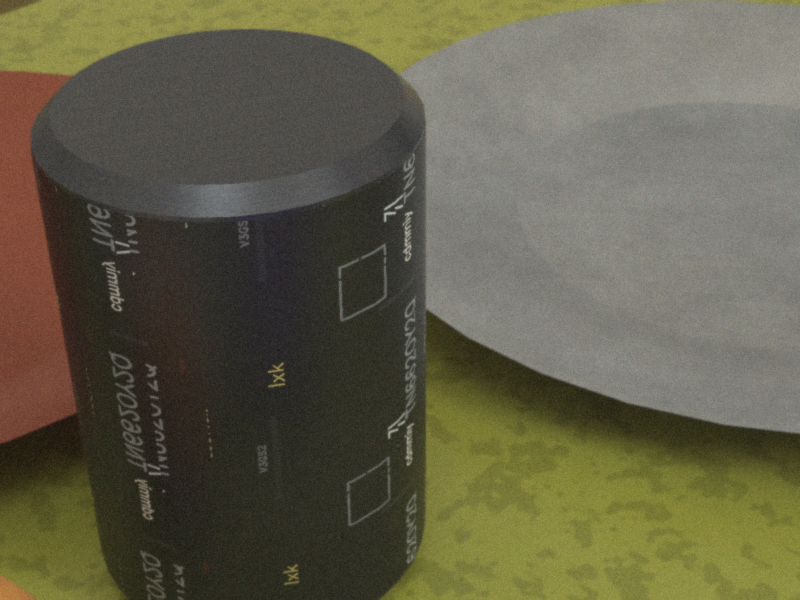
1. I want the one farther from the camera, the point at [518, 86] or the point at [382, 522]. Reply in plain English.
The point at [518, 86] is the more distant one.
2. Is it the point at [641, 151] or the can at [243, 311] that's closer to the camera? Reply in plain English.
The can at [243, 311] is closest.
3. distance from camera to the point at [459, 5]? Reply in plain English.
Somewhere near 23.0 inches.
